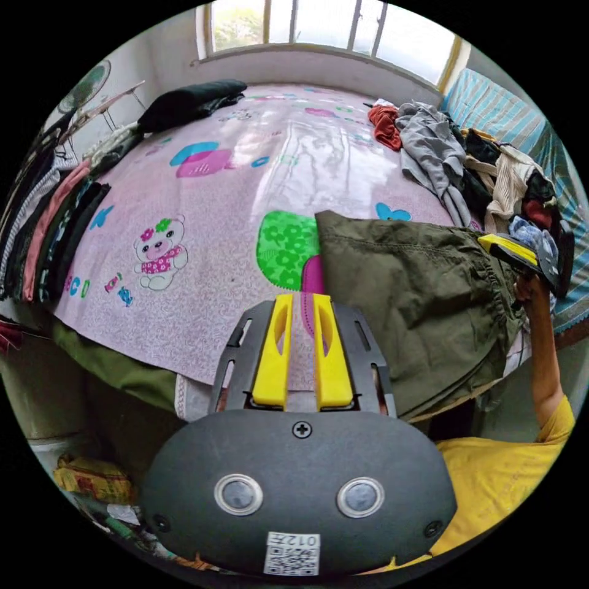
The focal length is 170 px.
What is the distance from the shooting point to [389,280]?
0.675 feet

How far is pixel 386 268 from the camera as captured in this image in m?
0.209

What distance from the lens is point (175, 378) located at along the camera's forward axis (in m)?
0.180

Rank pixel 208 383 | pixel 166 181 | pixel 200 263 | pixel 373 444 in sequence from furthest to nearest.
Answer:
pixel 166 181
pixel 200 263
pixel 208 383
pixel 373 444

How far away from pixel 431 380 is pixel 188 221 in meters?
0.446

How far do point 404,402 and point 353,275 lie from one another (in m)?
0.167

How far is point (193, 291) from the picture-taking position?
21.1 cm

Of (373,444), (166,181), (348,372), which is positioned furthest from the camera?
(166,181)

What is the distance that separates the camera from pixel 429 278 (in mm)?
216

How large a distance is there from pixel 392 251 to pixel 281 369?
8.99 inches

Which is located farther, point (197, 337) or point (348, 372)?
point (197, 337)

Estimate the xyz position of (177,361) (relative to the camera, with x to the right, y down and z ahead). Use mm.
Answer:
(-154, 79, 184)

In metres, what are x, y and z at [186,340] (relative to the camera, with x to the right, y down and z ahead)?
(-0.141, 0.051, 0.192)

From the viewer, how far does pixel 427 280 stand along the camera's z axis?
0.709 feet

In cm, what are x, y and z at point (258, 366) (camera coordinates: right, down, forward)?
(-1.7, 3.0, 7.4)

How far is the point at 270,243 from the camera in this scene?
230 millimetres

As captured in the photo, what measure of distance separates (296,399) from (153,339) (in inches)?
8.31

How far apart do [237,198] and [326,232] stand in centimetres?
16.9

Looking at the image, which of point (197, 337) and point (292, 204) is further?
point (292, 204)

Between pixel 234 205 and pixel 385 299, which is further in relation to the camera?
pixel 234 205

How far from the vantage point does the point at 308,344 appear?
204 millimetres

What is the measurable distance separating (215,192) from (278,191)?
124 mm

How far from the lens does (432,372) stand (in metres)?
0.178
